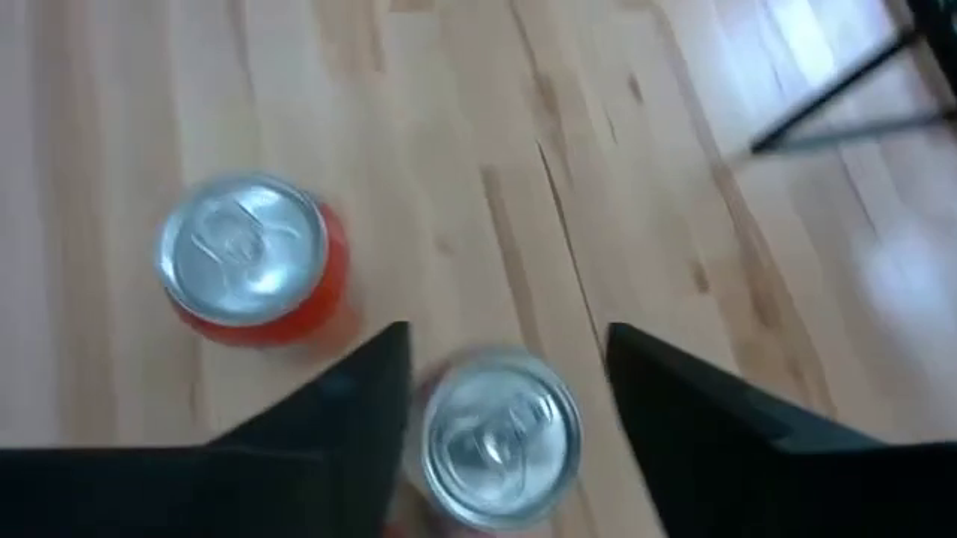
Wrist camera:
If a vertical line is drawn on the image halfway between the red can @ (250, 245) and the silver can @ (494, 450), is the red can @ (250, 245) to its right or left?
Left
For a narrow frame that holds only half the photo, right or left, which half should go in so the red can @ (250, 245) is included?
Left
